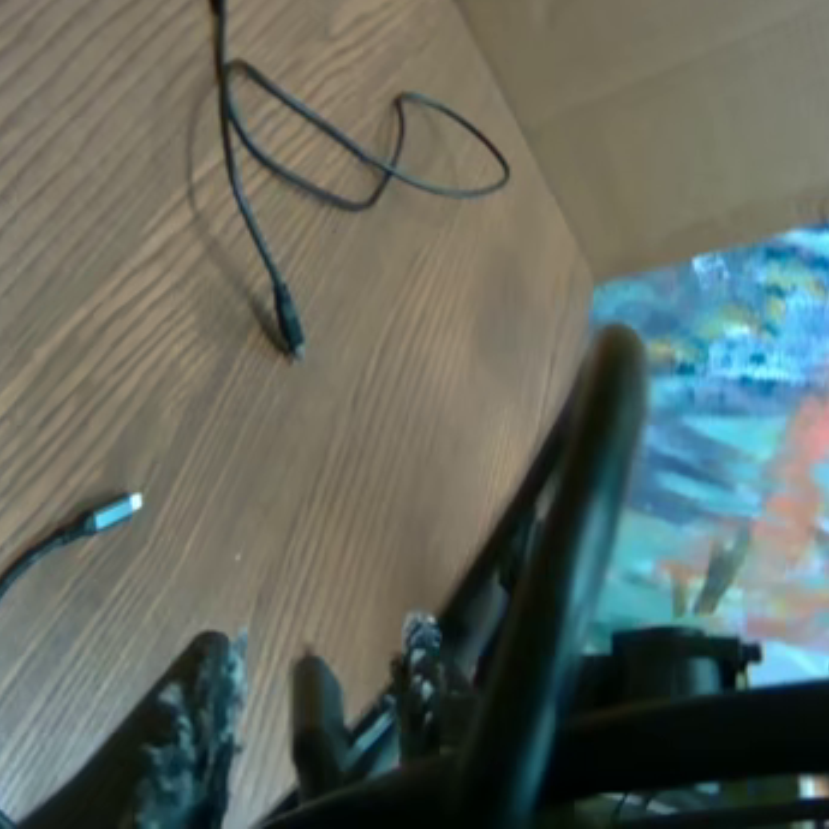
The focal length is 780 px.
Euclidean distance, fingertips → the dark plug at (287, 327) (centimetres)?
34.9 centimetres
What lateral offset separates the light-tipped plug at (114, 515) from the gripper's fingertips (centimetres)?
left by 9.2 centimetres
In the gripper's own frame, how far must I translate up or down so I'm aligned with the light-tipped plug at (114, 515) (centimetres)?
down by 12.2 centimetres
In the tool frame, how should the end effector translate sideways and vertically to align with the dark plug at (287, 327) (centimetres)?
left by 2.2 centimetres, then down by 8.5 centimetres
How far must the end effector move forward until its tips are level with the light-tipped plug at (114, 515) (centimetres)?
21.0 centimetres
